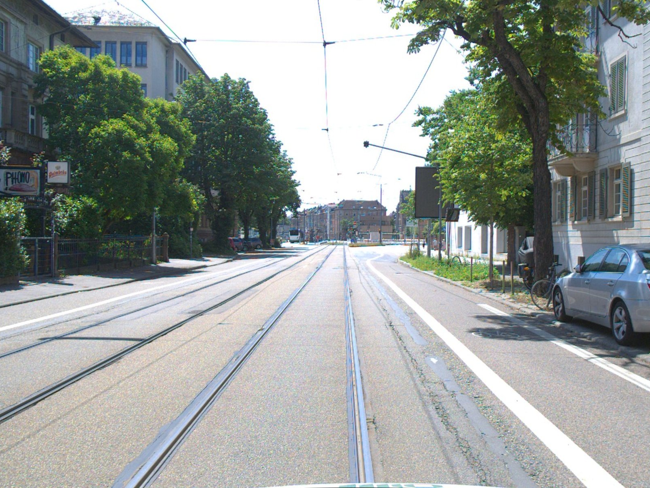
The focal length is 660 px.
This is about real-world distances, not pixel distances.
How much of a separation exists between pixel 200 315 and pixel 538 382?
795 centimetres

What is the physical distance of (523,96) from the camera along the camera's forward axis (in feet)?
52.0

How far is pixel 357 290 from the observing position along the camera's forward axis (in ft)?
66.2

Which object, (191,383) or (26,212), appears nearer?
(191,383)

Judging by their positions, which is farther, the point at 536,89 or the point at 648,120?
the point at 648,120

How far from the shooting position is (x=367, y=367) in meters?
8.09

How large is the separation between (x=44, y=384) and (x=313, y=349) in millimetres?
3624

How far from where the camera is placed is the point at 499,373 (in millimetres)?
7844

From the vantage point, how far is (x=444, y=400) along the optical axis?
629 centimetres

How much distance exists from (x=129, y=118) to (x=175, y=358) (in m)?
24.5

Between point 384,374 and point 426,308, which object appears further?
point 426,308

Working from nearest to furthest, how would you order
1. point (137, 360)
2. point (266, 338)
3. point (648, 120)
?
point (137, 360)
point (266, 338)
point (648, 120)

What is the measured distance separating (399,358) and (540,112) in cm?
870

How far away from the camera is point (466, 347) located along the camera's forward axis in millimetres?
9575

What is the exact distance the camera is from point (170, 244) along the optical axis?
156 feet

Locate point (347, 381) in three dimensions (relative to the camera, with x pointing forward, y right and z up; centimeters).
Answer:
(724, 25, -144)

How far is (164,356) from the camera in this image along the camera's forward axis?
8756mm

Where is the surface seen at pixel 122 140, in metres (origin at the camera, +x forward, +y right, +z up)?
(30.04, -9.10, 4.44)

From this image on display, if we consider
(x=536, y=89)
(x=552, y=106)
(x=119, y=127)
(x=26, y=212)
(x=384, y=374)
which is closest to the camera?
(x=384, y=374)

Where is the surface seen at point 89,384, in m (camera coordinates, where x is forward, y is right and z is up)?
(6.94, -2.45, -1.39)

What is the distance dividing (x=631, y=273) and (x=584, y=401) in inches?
155

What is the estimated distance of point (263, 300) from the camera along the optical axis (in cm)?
1688

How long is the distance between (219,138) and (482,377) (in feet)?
178
